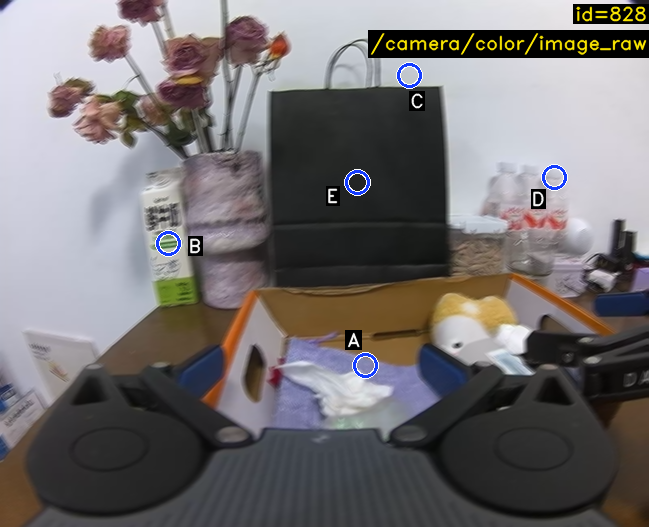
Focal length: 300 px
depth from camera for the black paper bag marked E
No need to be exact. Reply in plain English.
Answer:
The black paper bag marked E lies at roughly 0.41 metres from the camera.
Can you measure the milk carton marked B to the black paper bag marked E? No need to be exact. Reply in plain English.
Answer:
The milk carton marked B and the black paper bag marked E sit about 0.32 metres from each other.
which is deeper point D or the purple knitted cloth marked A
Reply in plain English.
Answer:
Between point D and the purple knitted cloth marked A, the one lying at greater depth is point D.
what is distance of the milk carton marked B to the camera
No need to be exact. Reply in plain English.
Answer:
Measured from the camera, the milk carton marked B is 0.46 metres away.
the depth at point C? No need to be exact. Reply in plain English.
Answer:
The picture puts point C at a depth of 0.45 metres.
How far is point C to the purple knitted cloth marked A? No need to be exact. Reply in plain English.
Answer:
The actual distance between point C and the purple knitted cloth marked A is close to 0.49 metres.
